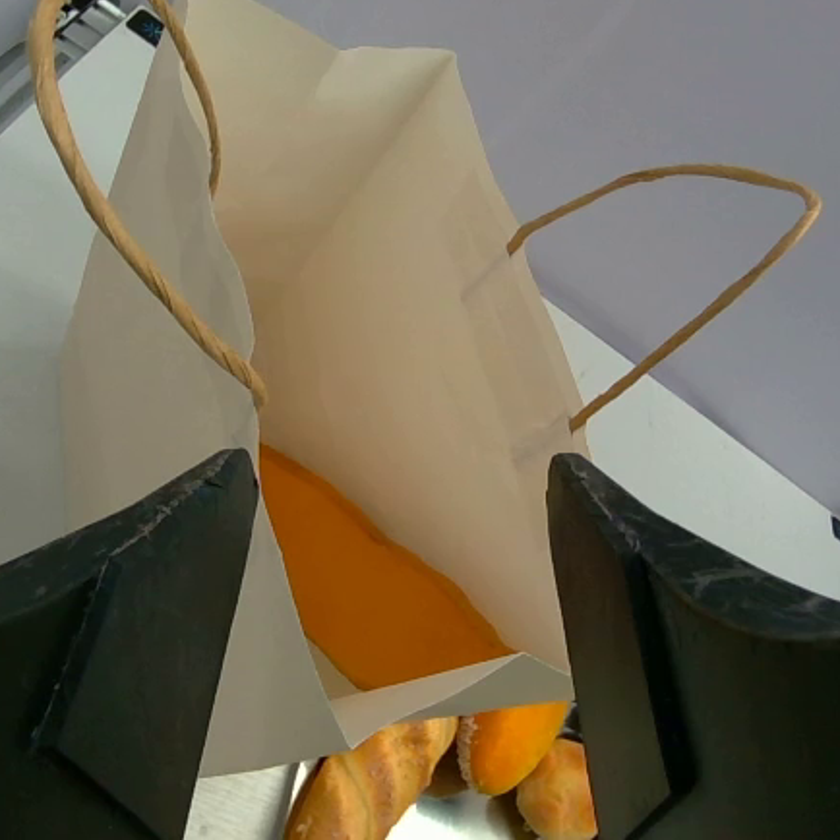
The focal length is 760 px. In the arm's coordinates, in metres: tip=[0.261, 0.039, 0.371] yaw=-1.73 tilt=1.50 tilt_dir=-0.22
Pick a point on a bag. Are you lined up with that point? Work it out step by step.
Bag: pixel (304, 210)
Going straight down, the gripper lands at: (261, 563)
Offset right in the image ≈ 0.033 m
Offset up in the image ≈ 0.221 m
Image right, in the arm's axes = (cos(yaw), sin(yaw)) = (cos(-1.73), sin(-1.73)) = (-0.159, -0.987)
Image up, in the arm's axes = (-sin(yaw), cos(yaw)) = (0.987, -0.159)
Move = offset right × image right + offset up × image up = 0.033 × (-0.159, -0.987) + 0.221 × (0.987, -0.159) = (0.213, -0.068) m
Goal = tip + move = (0.261, 0.039) + (0.213, -0.068) = (0.474, -0.029) m
Length of the move = √(0.213² + (-0.068)²) = 0.224 m
Lined up (within 0.02 m)? 0.224 ≥ 0.02, so no
